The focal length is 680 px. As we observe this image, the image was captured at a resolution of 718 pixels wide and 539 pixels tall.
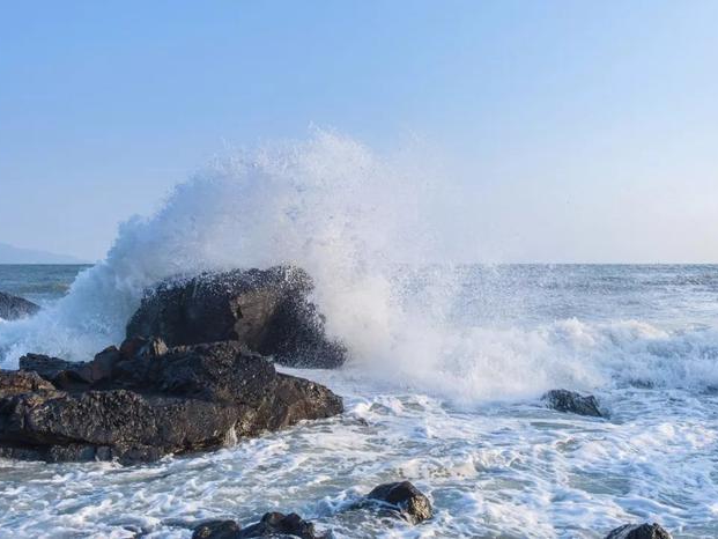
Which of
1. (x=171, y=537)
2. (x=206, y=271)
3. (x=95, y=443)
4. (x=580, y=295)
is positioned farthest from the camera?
(x=580, y=295)

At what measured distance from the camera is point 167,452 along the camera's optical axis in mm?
6108

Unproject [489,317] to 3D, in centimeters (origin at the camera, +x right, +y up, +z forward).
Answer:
(327, -120, 1689)

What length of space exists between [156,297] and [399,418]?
15.7ft

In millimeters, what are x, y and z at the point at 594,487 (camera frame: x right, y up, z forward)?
(1886, -1743, 5379)

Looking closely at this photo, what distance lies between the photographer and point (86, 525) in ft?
14.6

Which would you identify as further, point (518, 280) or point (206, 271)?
point (518, 280)

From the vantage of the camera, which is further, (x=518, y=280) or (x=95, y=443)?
(x=518, y=280)

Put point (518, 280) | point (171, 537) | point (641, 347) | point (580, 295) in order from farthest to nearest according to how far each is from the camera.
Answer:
point (518, 280) → point (580, 295) → point (641, 347) → point (171, 537)

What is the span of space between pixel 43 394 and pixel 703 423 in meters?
7.01

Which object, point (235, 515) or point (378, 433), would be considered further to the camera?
point (378, 433)

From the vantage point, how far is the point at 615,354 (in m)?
12.2

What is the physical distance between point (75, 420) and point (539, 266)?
46.9 metres

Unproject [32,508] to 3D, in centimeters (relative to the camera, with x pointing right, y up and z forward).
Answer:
(-228, -167, 476)

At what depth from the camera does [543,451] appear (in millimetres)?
6335

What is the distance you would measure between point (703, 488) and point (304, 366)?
20.5 ft

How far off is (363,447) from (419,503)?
6.18 feet

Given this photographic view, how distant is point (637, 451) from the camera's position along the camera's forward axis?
6450 mm

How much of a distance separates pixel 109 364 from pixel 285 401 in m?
2.04

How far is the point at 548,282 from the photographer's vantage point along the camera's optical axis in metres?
31.3

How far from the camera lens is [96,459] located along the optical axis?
19.2 feet

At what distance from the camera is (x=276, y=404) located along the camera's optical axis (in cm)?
715

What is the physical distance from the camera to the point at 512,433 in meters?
7.07
